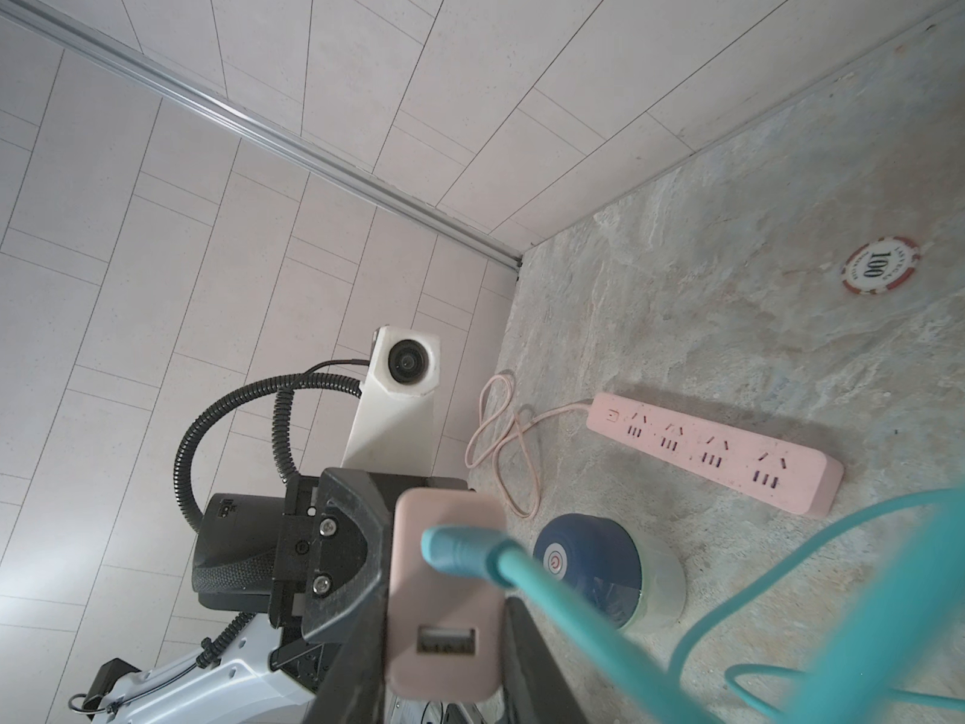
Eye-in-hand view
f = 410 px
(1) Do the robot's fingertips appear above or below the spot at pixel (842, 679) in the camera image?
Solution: above
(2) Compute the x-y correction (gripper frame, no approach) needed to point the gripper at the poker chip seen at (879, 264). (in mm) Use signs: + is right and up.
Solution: (317, 29)
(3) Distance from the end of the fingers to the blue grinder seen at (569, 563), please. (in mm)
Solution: 279
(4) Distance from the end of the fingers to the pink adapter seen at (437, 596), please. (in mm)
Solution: 14
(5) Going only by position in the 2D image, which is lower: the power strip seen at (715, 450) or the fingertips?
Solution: the fingertips
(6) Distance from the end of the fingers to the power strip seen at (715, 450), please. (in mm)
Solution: 336
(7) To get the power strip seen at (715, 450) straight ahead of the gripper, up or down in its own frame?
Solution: down
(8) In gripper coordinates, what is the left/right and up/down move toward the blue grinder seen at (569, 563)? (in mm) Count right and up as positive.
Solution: (104, -187)
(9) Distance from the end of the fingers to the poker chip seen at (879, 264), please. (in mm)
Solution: 399
